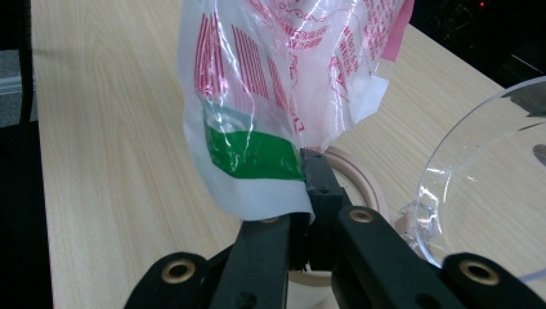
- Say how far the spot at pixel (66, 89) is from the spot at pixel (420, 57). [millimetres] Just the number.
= 497
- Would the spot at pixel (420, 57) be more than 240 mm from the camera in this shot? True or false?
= True.
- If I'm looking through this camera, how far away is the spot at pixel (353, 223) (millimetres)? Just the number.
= 72
